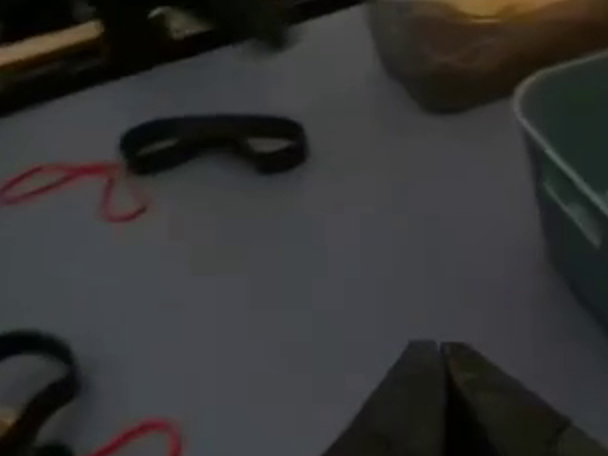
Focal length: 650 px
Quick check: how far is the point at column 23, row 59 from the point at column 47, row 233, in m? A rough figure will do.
0.29 meters.

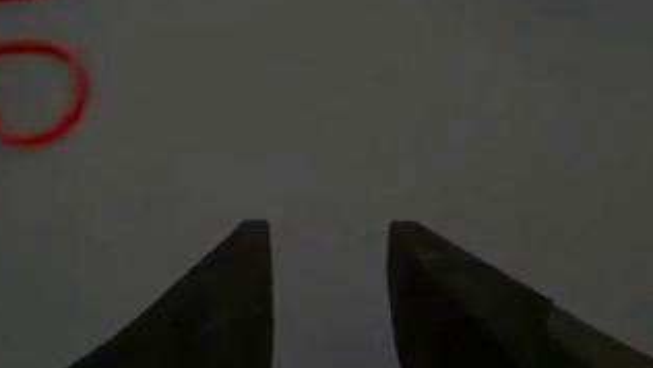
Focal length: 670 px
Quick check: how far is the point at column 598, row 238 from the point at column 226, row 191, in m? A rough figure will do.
0.09 meters.

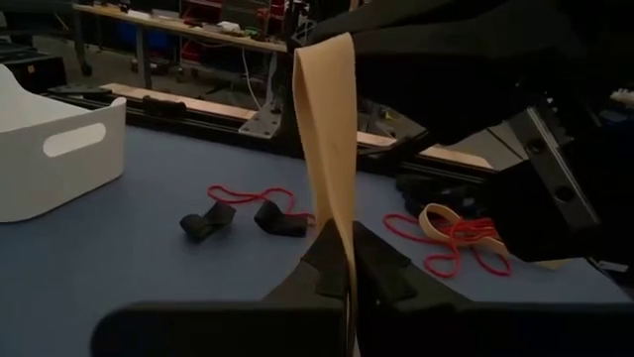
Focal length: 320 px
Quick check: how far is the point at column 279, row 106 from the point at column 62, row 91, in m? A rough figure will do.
0.33 meters.

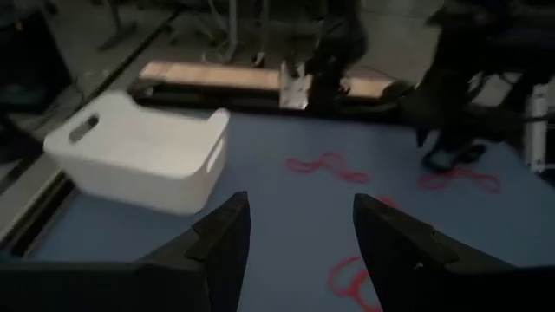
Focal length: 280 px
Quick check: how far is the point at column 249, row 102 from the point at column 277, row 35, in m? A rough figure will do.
2.38 meters.

